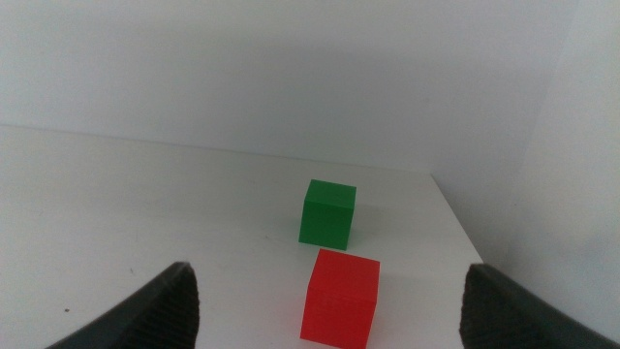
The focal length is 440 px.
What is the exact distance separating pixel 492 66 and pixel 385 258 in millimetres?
338

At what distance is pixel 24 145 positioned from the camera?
0.614 m

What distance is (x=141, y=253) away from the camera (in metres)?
0.412

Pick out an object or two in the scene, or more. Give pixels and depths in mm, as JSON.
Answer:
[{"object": "small matte bright-red cube", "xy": [339, 300], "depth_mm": 309}]

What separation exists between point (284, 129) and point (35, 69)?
351mm

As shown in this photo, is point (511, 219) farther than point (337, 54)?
Yes

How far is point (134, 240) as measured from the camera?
1.410 ft

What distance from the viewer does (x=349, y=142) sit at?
25.71 inches

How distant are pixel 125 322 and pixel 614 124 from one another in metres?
0.570

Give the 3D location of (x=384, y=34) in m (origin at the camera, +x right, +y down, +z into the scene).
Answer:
(0.109, -0.192, 0.594)

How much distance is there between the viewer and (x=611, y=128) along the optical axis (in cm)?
49.7

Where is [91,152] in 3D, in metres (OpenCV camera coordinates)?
(-0.297, -0.034, 0.617)

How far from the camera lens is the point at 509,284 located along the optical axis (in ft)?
0.329

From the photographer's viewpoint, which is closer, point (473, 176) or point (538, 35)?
point (538, 35)

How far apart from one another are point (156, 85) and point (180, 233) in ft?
0.851

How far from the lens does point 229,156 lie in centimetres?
65.7

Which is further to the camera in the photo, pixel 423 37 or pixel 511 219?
pixel 511 219

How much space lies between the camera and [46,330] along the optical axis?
315mm
